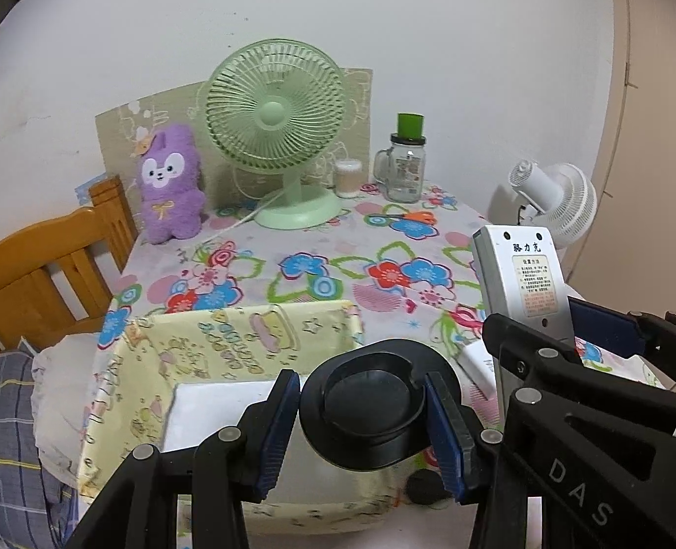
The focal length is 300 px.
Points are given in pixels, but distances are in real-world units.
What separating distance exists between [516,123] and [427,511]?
0.972 meters

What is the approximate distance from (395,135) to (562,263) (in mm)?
1173

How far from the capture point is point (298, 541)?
0.514 ft

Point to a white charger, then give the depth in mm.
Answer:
(475, 366), 261 mm

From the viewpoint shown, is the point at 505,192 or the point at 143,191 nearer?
the point at 143,191

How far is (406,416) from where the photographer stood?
4.05 inches

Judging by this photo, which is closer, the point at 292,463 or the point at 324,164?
the point at 292,463

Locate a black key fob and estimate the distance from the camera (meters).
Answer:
(423, 489), 0.183 meters

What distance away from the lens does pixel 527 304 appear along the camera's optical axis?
0.385 ft

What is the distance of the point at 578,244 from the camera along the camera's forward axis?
1.061 m

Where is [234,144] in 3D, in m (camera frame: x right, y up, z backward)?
(-0.155, 0.195, -0.402)

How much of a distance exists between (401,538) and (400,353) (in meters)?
0.165

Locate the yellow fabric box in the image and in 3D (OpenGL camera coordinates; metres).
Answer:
(168,344), at (-0.147, -0.057, -0.225)

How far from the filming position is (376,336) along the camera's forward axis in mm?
324

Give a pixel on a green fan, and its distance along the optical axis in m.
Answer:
[276, 123], 0.377 m

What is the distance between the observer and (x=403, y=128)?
0.530m

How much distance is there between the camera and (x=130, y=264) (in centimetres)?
46.5

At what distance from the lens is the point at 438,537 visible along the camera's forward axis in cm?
15.2

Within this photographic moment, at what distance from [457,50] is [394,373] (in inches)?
30.96

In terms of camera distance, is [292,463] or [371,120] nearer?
[292,463]

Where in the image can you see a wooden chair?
[35,270]

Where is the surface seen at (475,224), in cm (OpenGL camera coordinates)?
(26.5, 10.2, -54.1)

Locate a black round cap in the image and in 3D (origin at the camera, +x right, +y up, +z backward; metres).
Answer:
(372,410), at (0.013, -0.052, -0.107)
